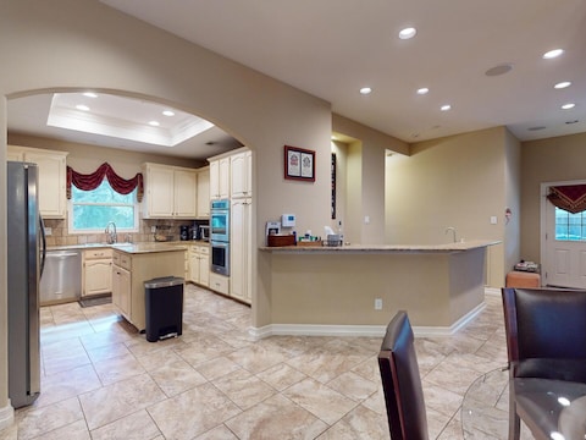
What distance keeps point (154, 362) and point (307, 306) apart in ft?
5.33

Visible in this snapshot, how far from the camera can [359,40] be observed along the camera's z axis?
275 centimetres

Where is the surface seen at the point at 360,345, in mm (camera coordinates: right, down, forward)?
(688, 1285, 3141)

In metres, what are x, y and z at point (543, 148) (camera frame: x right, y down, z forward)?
(4.98, -1.43, 6.23)

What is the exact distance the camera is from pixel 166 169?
5.89m

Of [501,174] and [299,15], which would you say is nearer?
[299,15]

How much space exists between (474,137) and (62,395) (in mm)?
6684

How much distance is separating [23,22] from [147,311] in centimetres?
259

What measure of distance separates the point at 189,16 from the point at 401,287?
3.27m

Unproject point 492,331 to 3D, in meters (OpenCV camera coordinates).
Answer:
(2.28, 1.28, 3.57)

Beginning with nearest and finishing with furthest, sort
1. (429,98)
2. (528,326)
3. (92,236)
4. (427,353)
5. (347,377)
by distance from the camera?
(528,326)
(347,377)
(427,353)
(429,98)
(92,236)

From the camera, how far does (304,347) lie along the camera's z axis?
3071 mm

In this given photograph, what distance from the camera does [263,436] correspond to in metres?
1.79

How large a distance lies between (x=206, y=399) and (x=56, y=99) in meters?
4.18

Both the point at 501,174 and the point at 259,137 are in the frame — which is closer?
the point at 259,137

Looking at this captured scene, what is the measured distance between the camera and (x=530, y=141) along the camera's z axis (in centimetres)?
637

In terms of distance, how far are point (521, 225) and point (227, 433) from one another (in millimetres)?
6931

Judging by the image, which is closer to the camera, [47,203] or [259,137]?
[259,137]

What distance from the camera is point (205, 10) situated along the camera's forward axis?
2.31m

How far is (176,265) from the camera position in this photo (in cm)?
365

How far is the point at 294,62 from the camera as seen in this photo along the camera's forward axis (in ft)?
10.2

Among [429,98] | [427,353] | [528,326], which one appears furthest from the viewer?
[429,98]

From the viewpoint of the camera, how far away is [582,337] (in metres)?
1.71
